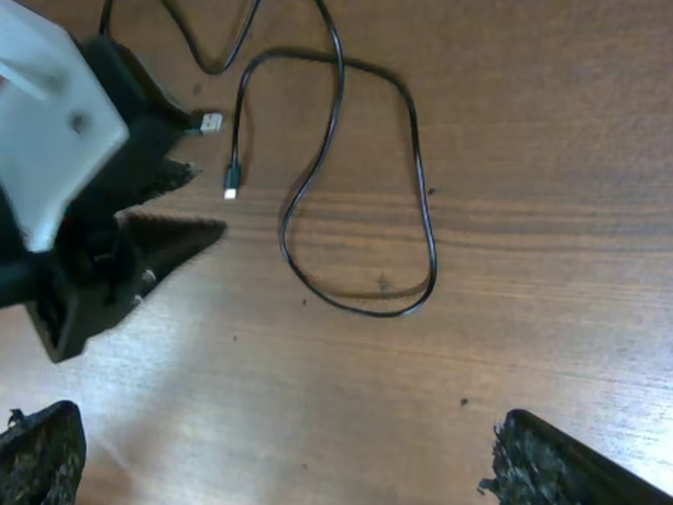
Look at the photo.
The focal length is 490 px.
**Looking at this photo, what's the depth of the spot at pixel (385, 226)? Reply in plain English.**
The spot at pixel (385, 226) has a depth from the camera of 0.307 m.

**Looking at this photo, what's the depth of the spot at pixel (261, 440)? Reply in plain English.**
The spot at pixel (261, 440) has a depth from the camera of 0.386 m.

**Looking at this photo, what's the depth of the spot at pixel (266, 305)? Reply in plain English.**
The spot at pixel (266, 305) has a depth from the camera of 0.352 m.

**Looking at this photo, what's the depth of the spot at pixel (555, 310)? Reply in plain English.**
The spot at pixel (555, 310) has a depth from the camera of 0.287 m.

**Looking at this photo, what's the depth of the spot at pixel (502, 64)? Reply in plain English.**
The spot at pixel (502, 64) has a depth from the camera of 0.264 m.

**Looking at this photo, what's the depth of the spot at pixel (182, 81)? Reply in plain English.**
The spot at pixel (182, 81) has a depth from the camera of 0.330 m.

